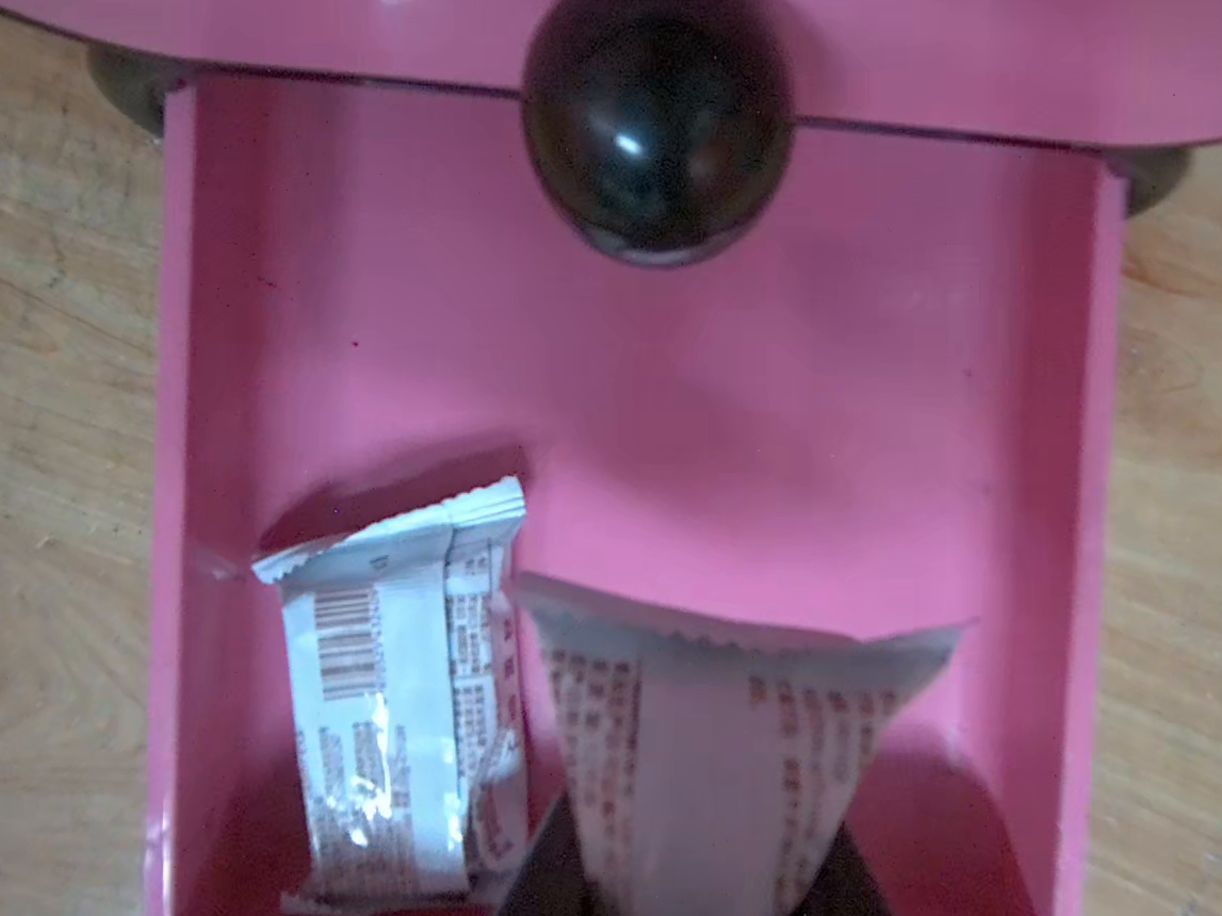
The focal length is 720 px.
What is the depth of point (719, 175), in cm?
8.8
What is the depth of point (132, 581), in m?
0.166
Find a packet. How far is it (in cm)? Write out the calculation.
Position in the image: (401, 642)
Opposite edges: (293, 709), (518, 689)
Span in pixels = sqrt((518 - 293)^2 + (709 - 689)^2) = 226 px
Actual span ≈ 4.4 cm
Depth = focal length * actual span / span in pixels = 720 * 4.4 / 226 = 14.0 cm
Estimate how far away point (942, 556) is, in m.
0.175
